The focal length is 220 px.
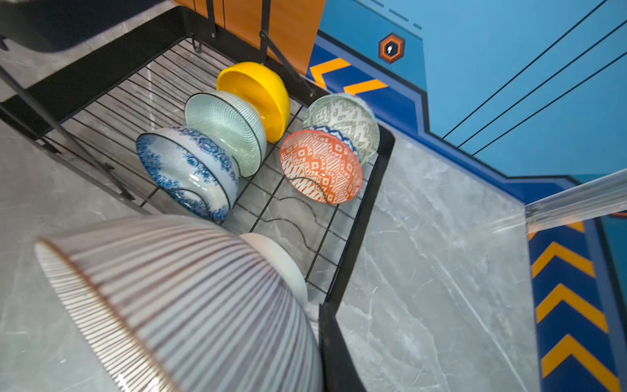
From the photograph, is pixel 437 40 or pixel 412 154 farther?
pixel 412 154

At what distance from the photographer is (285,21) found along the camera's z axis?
422 mm

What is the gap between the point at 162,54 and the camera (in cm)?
38.5

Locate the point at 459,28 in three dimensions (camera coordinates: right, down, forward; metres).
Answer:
(0.230, -0.225, 0.329)

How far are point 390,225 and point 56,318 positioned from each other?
1.409 feet

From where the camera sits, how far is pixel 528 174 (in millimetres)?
450

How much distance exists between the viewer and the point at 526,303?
373 mm

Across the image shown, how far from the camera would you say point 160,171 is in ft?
0.894

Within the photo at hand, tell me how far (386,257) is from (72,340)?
38.5 centimetres

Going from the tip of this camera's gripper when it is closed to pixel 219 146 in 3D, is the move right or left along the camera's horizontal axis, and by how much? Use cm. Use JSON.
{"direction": "left", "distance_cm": 9.0}

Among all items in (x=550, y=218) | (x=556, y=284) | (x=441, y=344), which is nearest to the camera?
(x=441, y=344)

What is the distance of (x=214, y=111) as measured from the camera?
0.303 metres

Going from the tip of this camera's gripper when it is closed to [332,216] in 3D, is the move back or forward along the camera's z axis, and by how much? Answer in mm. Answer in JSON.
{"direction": "forward", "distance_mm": 227}

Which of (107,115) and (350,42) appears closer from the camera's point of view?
(107,115)

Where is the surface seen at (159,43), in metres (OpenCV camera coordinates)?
(-0.235, -0.219, 0.353)

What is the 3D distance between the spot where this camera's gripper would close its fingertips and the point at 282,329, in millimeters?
42

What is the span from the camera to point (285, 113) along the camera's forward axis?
0.979 feet

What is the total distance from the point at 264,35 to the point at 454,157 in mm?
452

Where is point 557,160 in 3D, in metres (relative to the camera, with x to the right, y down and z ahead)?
(0.466, -0.051, 0.407)

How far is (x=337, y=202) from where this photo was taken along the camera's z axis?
0.321 metres

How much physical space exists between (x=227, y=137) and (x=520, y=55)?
1.460ft

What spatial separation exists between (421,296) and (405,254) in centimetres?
5.9

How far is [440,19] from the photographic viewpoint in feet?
1.081

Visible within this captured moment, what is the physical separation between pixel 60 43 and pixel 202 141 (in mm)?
136

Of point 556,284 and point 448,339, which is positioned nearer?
point 448,339

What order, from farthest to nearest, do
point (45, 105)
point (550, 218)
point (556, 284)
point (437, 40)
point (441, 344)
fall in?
1. point (550, 218)
2. point (556, 284)
3. point (437, 40)
4. point (441, 344)
5. point (45, 105)

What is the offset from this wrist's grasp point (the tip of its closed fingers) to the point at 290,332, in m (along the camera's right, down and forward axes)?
(-0.003, -0.016, -0.037)
